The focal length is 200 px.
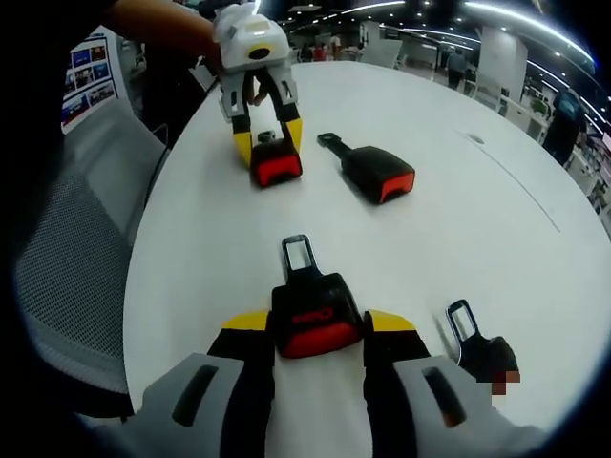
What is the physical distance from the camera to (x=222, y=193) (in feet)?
0.719

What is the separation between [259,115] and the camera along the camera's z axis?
382 millimetres

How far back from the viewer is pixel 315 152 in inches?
10.38

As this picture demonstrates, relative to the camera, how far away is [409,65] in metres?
2.972

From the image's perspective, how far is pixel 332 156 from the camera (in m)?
0.254

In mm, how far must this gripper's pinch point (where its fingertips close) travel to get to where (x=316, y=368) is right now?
35

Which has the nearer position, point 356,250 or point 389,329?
point 389,329

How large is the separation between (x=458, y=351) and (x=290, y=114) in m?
0.293

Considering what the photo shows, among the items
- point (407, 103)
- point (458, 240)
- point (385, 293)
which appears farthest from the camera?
point (407, 103)

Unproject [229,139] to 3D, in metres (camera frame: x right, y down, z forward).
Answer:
(-0.145, -0.154, 0.317)

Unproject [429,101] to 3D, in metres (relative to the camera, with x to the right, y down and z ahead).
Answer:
(0.361, -0.380, 0.453)

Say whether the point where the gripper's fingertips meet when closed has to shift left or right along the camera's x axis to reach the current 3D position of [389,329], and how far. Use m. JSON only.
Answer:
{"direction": "right", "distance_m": 0.033}

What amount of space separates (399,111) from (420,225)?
348 millimetres

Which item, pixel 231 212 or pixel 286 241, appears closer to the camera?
pixel 286 241

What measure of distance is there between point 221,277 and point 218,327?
0.043m

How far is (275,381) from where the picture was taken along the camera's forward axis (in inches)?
3.91

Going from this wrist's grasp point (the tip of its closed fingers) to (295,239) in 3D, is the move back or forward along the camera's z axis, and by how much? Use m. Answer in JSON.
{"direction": "forward", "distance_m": 0.040}

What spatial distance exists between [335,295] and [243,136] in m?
0.196

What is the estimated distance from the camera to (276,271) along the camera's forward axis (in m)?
0.153

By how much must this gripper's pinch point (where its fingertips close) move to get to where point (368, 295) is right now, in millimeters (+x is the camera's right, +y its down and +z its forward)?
(37, -11, 11)

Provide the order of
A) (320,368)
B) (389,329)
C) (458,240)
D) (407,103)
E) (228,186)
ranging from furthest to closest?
(407,103) → (228,186) → (458,240) → (320,368) → (389,329)

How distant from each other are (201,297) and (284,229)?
93 mm

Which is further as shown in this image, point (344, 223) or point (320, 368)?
point (344, 223)

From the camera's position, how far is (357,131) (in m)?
0.306

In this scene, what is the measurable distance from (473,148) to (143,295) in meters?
0.557

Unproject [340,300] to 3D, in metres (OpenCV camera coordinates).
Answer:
(0.017, 0.043, 0.111)

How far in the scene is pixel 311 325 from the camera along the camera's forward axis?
100mm
